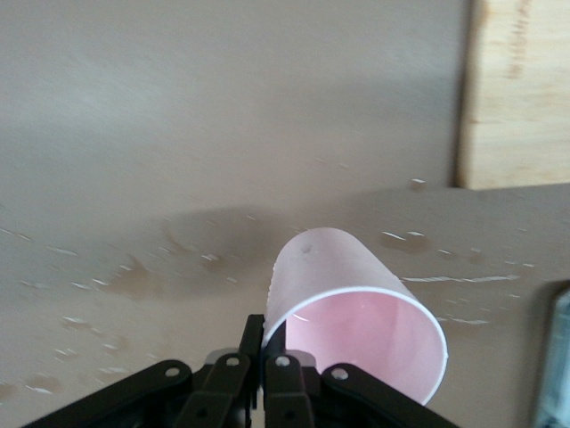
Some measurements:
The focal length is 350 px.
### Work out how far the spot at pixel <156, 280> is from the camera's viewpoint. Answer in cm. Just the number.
30.9

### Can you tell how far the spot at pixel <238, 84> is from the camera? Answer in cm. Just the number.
26.1

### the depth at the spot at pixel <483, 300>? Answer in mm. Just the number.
338

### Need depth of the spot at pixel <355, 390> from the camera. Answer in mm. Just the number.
101

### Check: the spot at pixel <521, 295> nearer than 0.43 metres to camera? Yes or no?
yes

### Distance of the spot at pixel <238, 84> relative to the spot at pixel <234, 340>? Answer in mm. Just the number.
232

